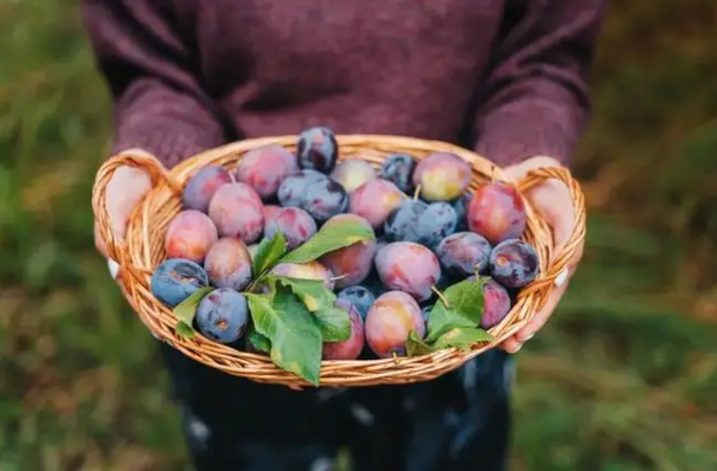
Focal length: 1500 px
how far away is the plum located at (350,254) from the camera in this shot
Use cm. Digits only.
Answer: 110.4
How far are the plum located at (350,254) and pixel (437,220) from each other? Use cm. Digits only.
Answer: 7.5
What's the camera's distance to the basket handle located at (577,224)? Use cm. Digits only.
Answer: 111.0
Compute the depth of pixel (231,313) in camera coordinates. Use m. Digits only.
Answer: 1.032
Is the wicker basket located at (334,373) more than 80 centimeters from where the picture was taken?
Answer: yes
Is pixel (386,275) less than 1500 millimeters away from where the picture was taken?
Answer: yes
